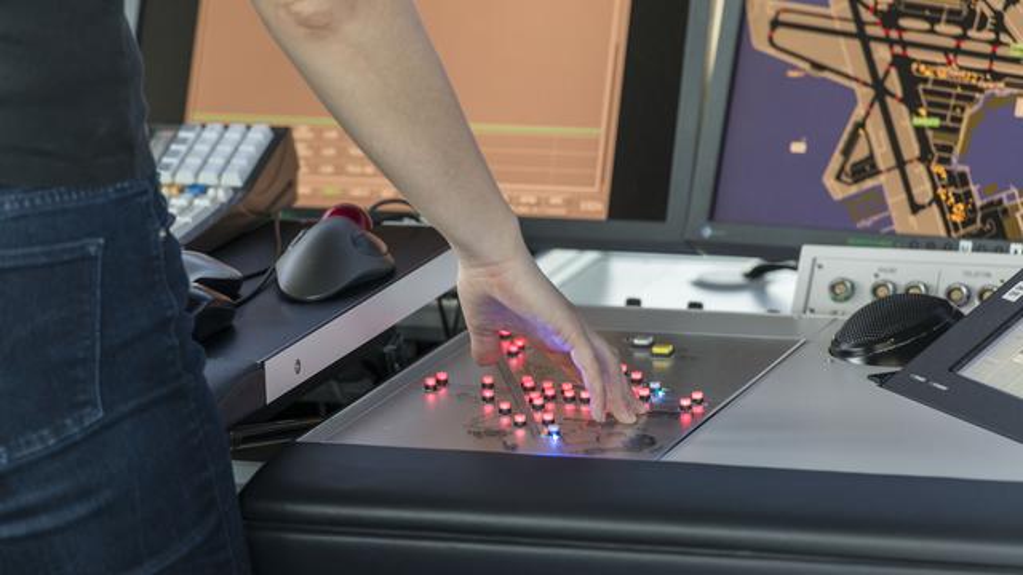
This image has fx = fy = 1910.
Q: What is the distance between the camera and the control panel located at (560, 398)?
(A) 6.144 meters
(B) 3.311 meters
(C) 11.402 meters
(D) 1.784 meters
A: (D)
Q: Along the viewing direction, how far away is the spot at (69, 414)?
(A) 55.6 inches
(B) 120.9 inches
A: (A)
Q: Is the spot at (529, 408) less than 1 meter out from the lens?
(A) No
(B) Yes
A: (A)
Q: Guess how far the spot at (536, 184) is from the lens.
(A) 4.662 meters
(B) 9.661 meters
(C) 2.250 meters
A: (C)
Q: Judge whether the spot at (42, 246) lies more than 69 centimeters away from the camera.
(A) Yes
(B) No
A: (A)
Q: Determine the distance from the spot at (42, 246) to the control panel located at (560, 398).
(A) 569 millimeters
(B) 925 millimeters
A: (A)
